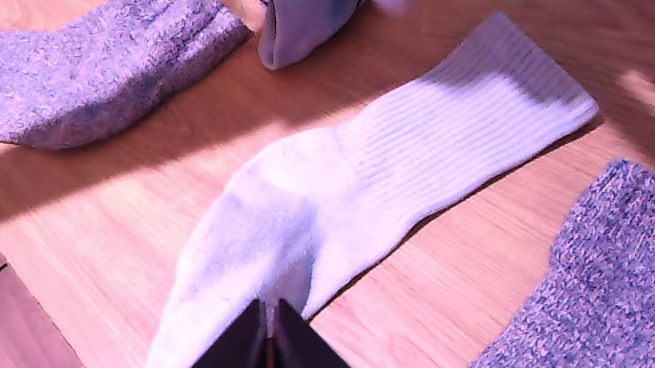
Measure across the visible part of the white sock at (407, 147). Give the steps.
Actual size ~ 20.2 cm
Endpoints: (161, 321), (542, 53)
Apparent size = sqrt((542 - 161)**2 + (321 - 53)**2) = 466 px
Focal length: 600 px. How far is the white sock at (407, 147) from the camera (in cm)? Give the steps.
Distance = focal length * actual size / apparent size = 600 * 20.2 / 466 = 26.0 cm
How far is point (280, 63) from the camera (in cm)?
32.1
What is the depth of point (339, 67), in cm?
31.8
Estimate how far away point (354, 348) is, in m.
0.24
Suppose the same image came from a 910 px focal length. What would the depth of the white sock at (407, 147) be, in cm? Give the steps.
Distance = focal length * actual size / apparent size = 910 * 20.2 / 466 = 39.4 cm
